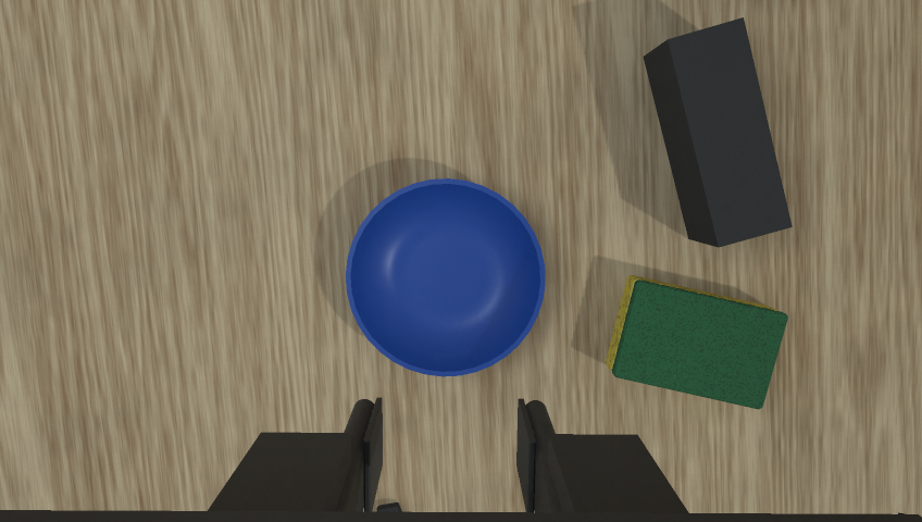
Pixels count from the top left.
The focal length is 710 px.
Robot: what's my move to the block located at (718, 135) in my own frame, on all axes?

right 14.1 centimeters, up 6.6 centimeters, forward 24.0 centimeters

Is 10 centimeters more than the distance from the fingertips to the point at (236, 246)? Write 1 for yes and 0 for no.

0

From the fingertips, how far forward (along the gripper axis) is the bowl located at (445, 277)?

29.0 centimeters

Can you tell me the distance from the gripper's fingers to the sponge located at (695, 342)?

30.2 centimeters

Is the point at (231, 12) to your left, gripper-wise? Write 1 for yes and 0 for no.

1

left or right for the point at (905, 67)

right

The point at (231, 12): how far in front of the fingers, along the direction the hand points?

30.3 centimeters

